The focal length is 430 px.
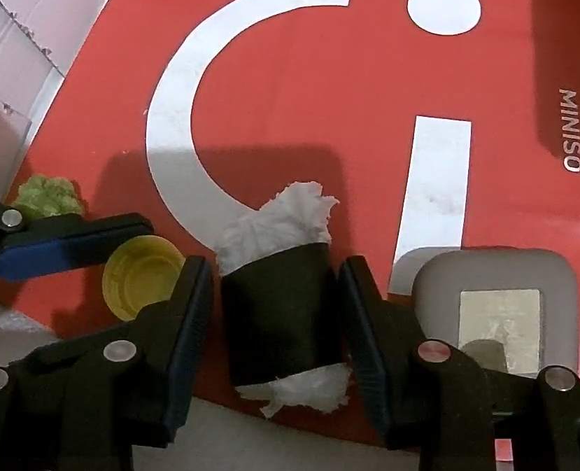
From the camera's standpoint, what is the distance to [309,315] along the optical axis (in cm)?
11.5

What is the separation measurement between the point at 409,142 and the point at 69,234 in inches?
4.60

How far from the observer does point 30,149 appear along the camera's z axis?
17.9 centimetres

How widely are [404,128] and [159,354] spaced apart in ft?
0.363

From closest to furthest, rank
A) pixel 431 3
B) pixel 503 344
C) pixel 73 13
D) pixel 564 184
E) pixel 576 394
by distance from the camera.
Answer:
1. pixel 576 394
2. pixel 503 344
3. pixel 564 184
4. pixel 431 3
5. pixel 73 13

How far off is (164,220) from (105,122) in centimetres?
6.0

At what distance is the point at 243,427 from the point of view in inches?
4.81

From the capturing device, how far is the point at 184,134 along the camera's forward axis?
16.3 centimetres

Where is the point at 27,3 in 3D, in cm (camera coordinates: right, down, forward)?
(-12.4, -10.3, 15.3)

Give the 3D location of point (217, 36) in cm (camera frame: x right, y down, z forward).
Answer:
(-3.2, -8.7, 17.4)

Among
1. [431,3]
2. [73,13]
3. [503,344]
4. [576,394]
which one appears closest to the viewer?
[576,394]

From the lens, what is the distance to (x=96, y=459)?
0.181 feet

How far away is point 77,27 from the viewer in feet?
0.618

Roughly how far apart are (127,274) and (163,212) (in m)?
0.029

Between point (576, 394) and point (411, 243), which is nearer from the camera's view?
point (576, 394)

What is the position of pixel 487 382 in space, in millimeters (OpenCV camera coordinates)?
(37, 29, 73)

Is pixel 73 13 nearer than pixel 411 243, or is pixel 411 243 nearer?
pixel 411 243

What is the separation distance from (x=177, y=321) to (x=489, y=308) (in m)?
0.075

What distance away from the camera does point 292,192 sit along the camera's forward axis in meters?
0.123

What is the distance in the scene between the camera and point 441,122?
0.143 metres

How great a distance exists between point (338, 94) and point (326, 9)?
45mm

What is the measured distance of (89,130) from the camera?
0.174 metres
